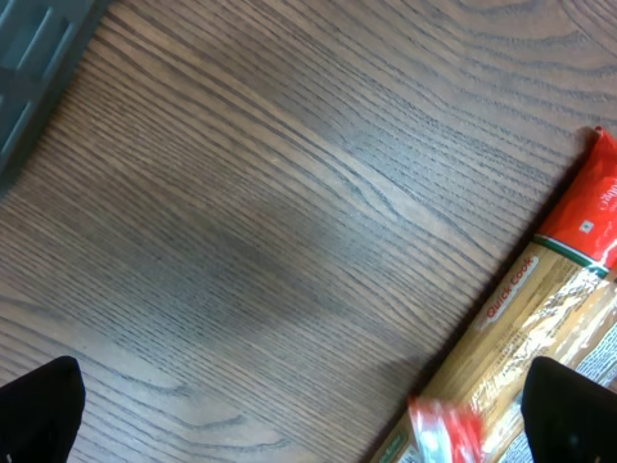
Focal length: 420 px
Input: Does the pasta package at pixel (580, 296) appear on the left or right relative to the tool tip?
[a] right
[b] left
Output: [a]
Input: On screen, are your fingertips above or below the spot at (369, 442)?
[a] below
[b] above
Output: [b]
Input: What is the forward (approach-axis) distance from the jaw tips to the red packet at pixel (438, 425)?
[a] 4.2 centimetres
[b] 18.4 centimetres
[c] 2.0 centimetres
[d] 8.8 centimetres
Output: [d]
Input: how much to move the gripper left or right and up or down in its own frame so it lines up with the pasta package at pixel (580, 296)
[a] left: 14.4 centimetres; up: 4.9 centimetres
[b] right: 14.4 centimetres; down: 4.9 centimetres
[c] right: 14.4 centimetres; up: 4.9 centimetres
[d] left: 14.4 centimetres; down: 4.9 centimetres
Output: [b]
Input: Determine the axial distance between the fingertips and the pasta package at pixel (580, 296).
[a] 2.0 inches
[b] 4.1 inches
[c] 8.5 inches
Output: [b]
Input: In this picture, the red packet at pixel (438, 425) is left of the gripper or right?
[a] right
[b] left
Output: [a]
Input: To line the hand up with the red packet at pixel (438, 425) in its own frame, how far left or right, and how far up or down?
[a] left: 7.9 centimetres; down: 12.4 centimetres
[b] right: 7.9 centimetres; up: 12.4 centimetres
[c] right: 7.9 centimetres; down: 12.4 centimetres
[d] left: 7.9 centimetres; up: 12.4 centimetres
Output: [c]
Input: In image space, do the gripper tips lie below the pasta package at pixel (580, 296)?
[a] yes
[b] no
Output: [a]
